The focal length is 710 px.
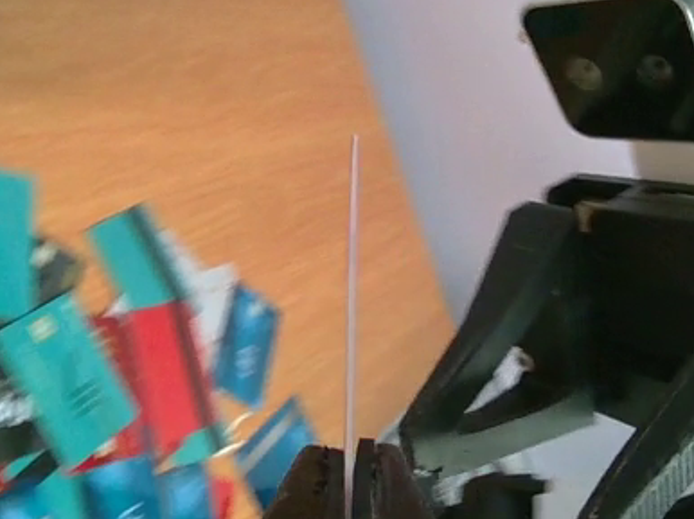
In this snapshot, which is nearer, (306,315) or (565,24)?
(565,24)

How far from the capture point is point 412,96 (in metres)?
0.805

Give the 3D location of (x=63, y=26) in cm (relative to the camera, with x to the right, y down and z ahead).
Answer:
(-18.6, -15.3, 45.3)

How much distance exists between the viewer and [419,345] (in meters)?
0.735

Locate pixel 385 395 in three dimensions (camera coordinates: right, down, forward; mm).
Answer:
(36, 126, 660)

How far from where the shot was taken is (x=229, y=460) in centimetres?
48.3

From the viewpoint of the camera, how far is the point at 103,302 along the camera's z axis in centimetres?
42.9

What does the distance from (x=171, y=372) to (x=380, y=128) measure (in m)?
0.416

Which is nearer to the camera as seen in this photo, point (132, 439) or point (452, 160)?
point (132, 439)

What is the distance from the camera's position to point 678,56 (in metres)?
0.127

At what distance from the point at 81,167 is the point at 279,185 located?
0.197 meters

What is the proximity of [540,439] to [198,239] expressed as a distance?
1.191ft

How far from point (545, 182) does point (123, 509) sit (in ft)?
1.776

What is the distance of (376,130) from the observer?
0.774 m

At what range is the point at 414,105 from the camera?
0.806 metres

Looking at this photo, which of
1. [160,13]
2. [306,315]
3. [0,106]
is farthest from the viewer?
[306,315]

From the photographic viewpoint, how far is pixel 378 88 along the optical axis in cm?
82.3

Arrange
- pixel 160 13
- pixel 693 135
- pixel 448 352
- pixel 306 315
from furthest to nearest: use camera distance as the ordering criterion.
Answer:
pixel 306 315
pixel 160 13
pixel 448 352
pixel 693 135

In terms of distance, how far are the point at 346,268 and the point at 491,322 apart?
0.488 meters

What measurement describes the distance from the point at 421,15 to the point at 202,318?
463 mm

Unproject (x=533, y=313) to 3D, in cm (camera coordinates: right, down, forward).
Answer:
(4.6, 1.3, 17.5)

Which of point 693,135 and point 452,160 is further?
point 452,160

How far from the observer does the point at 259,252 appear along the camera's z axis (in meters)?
0.562
